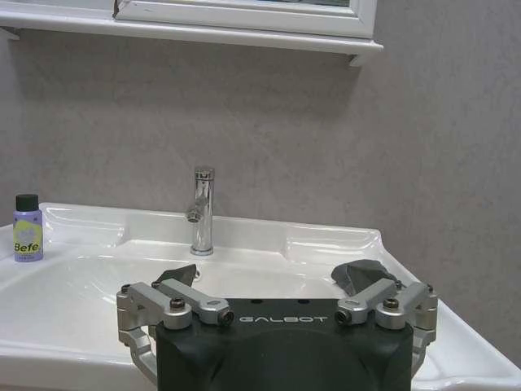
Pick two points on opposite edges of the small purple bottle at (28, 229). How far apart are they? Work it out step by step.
Actual span: about 12.6 cm
Endpoints: (28, 194), (28, 261)
Apparent span = 261 - 194 = 67 px
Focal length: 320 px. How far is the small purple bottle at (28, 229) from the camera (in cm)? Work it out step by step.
Distance = focal length * actual span / apparent span = 320 * 12.6 / 67 = 60.2 cm
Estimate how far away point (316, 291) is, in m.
0.604
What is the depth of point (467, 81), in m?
0.699
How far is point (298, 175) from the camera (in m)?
0.742
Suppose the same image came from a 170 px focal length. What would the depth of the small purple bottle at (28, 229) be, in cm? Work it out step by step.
Distance = focal length * actual span / apparent span = 170 * 12.6 / 67 = 32.0 cm
